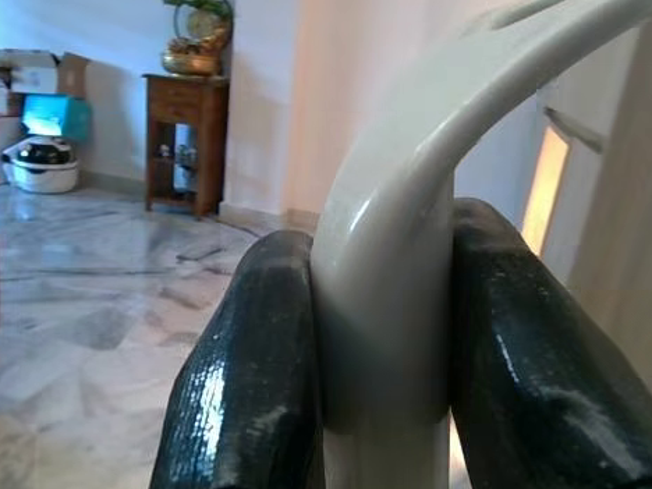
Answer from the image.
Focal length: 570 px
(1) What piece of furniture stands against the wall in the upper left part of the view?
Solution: A small wooden cabinet
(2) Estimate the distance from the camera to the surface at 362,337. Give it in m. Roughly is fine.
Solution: 0.07
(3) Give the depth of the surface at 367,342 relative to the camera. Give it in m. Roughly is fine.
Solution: 0.07
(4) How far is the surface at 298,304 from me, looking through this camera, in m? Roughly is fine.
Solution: 0.07
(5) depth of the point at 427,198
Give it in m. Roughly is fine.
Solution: 0.07
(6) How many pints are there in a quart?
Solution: There are two pints in a quart.
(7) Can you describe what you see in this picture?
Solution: Two dark gripper fingers hold a smooth, pale curved object in a room with a marble-patterned floor, with a wooden cabinet and some boxes in the background.
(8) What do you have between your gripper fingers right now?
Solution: A smooth, pale grey curved handle-like object
